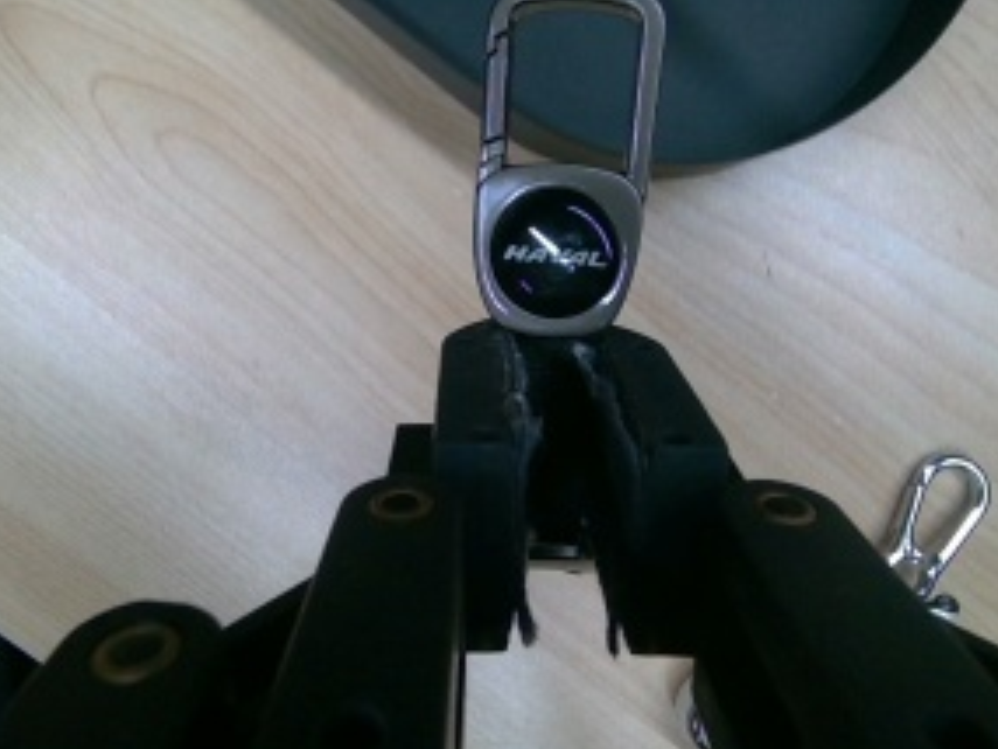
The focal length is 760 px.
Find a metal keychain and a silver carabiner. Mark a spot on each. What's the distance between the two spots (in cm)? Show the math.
Metal keychain: at (555, 208), depth ≈ 7.5 cm
Silver carabiner: at (901, 544), depth ≈ 21.7 cm
Difference in the image plane ≈ 13.1 cm
Depth difference = 21.7 − 7.5 = 14.2 cm
Distance = √(difference in the image plane² + depth difference²) = √(13.1² + 14.2²) = 19.3 cm
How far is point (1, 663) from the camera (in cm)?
21.7
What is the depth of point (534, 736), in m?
0.22
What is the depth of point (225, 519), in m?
0.21
